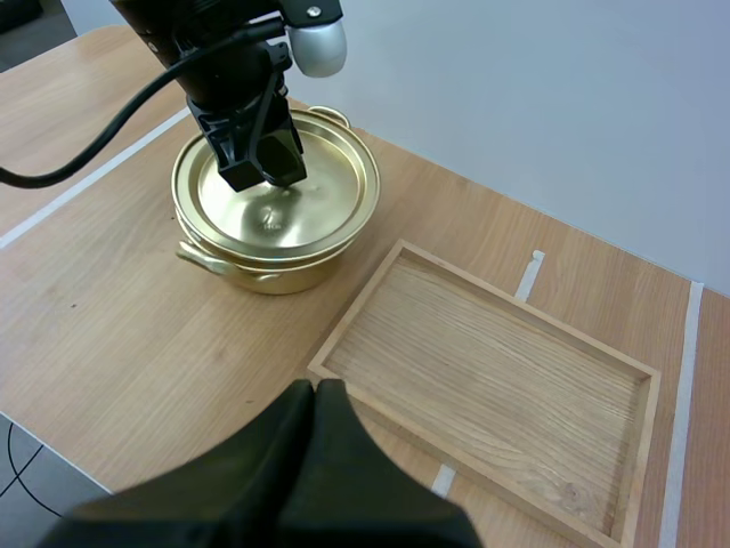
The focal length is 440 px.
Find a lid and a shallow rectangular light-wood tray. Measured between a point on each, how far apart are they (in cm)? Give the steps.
Lid: at (267, 223), depth ~ 35.8 cm
Shallow rectangular light-wood tray: at (536, 410), depth ~ 36.1 cm
Gap across the image ~ 26.8 cm
Depth gap = 36.1 - 35.8 = 0.3 cm
Distance = sqrt(gap across the image**2 + depth gap**2) = sqrt(26.8**2 + 0.3**2) = 26.8 cm
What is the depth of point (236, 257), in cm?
33.4
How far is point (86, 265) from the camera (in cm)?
40.0
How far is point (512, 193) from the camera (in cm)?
50.4
